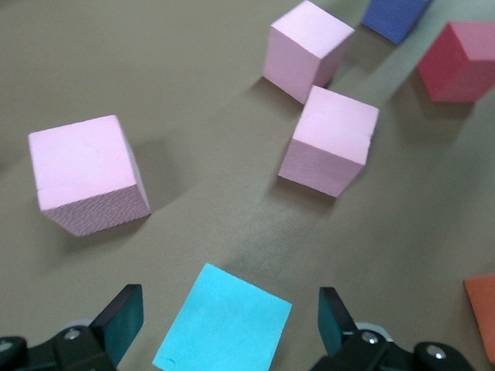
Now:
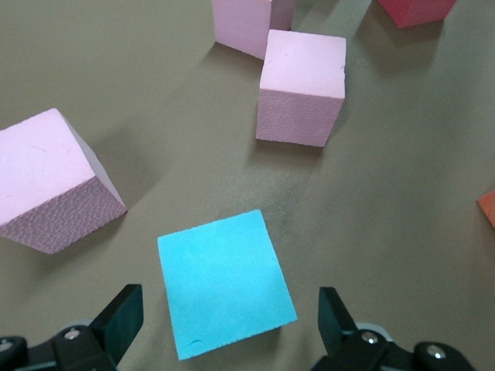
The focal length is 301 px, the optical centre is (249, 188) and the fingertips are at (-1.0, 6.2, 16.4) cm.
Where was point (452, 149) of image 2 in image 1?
[452, 227]
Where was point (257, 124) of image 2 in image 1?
[282, 164]
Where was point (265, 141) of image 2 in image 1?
[286, 179]
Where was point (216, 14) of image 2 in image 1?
[269, 54]
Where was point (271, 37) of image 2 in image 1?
[313, 93]
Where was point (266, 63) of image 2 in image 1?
[303, 116]
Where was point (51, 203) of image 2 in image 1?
[94, 199]
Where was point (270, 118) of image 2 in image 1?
[295, 163]
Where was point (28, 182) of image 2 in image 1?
[79, 176]
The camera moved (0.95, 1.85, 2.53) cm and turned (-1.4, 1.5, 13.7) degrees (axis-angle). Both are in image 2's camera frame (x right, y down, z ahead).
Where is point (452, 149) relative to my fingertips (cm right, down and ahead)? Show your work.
In image 1: (452, 227)
Lens distortion: small
Without the rotation = (452, 227) rotated by (1.4, -1.5, -13.7) degrees = (443, 172)
Shift in y = 172 - 149 = 23 px
Pixels from centre = 172 - 188 = -16 px
Depth = (focal length · move down - pixels from centre · move ahead) / shift = (301 · 1.85 - (-16) · 2.53) / 23 = (556.85 - (-40.48)) / 23 = 597.33 / 23 = 26.0 cm
Right of the camera ≈ 17.7 cm
Down from the camera ≈ -3.4 cm
From the fingertips = (right, down, depth) - fingertips = (17.7, -3.4, 26.0) - (-1.0, 6.2, 16.4) = (18.7, -9.6, 9.6) cm
Between the fingers? no
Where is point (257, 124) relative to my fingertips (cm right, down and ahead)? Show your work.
In image 1: (282, 164)
Lens distortion: small
Without the rotation = (282, 164) rotated by (1.4, -1.5, -13.7) degrees = (267, 151)
Shift in y = 151 - 124 = 27 px
Pixels from centre = 151 - 188 = -37 px
Depth = (focal length · move down - pixels from centre · move ahead) / shift = (301 · 1.85 - (-37) · 2.53) / 27 = (556.85 - (-93.61)) / 27 = 650.46 / 27 = 24.1 cm
Right of the camera = (x - centre x) · depth / focal length = (257 - 249) · 24.1 / 301 = 0.6 cm
Down from the camera = (y - centre y) · depth / focal length = (124 - 188) · 24.1 / 301 = -5.1 cm
From the fingertips = (right, down, depth) - fingertips = (0.6, -5.1, 24.1) - (-1.0, 6.2, 16.4) = (1.6, -11.3, 7.7) cm
Between the fingers? no
